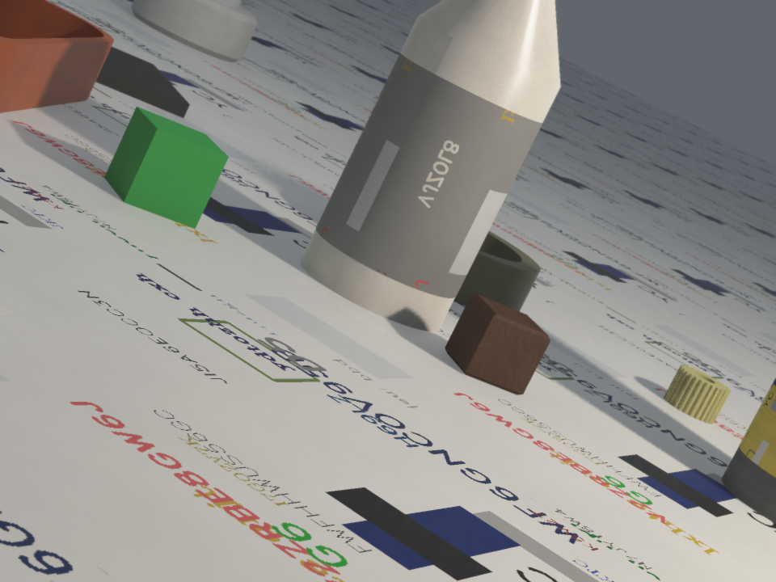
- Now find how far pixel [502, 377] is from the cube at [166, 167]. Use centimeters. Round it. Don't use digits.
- Fifteen centimetres
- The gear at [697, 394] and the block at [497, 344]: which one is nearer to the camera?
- The block
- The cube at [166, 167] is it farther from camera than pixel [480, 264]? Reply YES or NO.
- NO
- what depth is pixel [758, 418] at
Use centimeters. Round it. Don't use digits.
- Seventy centimetres
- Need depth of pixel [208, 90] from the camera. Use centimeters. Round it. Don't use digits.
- One hundred eight centimetres
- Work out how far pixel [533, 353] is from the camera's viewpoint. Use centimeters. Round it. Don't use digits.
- Sixty-eight centimetres
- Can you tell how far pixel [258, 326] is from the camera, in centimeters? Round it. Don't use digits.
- Sixty centimetres
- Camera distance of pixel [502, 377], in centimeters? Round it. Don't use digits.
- Sixty-eight centimetres
